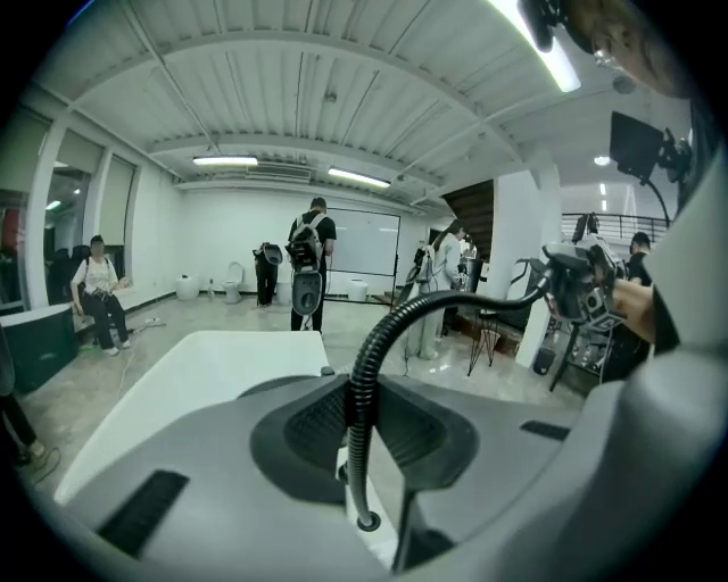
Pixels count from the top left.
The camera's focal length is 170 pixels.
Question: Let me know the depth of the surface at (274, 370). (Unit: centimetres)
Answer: Around 80.9 cm

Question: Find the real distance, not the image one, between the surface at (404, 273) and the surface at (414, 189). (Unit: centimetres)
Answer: Around 214.9 cm

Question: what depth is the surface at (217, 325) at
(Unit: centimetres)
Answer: Around 198.1 cm

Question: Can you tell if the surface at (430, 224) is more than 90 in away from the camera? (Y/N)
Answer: Y

